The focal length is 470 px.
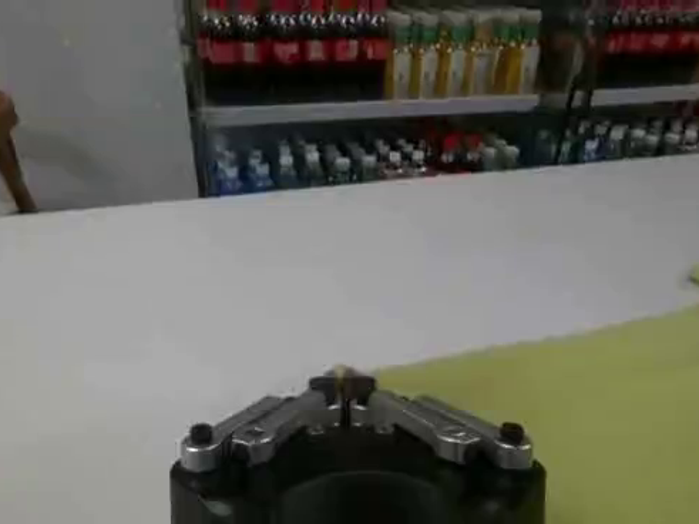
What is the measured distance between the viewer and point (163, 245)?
1.178ft

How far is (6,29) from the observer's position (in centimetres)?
133.9

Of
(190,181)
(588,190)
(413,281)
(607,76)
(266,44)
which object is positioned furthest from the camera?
(190,181)

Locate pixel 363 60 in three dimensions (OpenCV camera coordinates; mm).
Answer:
(32, -486, 1144)

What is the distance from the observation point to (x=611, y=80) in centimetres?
139.2

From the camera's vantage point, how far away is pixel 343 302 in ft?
0.988

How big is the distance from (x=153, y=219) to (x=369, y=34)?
913mm

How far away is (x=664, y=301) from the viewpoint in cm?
31.7

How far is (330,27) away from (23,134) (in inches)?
44.16

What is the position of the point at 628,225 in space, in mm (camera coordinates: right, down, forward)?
(236, -31, 417)

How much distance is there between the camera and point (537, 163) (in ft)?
4.522

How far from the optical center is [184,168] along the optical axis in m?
1.659

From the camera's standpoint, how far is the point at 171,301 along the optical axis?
0.295m

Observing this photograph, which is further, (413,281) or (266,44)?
(266,44)

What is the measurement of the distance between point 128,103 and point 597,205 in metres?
1.516

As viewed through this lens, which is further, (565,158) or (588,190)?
(565,158)

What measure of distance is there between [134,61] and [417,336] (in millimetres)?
1558

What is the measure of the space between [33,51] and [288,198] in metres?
1.444

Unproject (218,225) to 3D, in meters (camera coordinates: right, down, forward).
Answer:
(-0.112, -0.031, 0.392)

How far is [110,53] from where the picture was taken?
4.717ft

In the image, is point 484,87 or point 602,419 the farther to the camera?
point 484,87

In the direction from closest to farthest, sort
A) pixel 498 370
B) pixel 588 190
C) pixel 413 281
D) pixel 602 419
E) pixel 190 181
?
pixel 602 419 → pixel 498 370 → pixel 413 281 → pixel 588 190 → pixel 190 181

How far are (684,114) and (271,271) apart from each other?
1916mm
